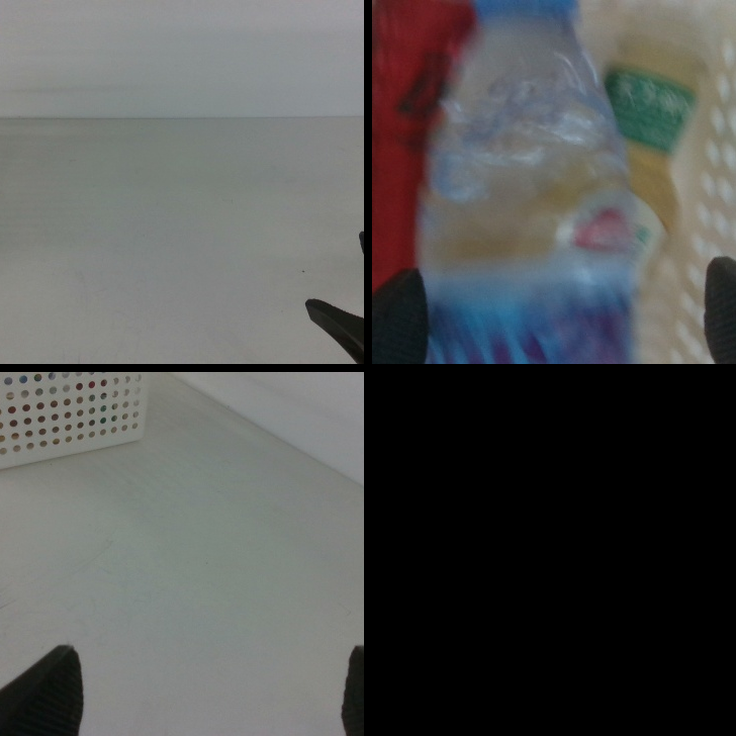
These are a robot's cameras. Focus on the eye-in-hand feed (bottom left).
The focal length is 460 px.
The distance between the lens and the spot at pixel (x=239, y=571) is 47.7 cm.
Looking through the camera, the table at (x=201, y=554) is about 49.0 cm away.
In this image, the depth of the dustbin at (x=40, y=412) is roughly 52.3 cm.
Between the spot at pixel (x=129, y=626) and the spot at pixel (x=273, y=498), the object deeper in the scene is the spot at pixel (x=273, y=498).
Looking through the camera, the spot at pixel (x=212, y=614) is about 42.9 cm away.
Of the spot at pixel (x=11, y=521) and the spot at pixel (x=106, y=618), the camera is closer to the spot at pixel (x=106, y=618).
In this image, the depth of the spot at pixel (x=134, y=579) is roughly 45.1 cm.
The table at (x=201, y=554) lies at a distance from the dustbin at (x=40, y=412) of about 24.3 cm.
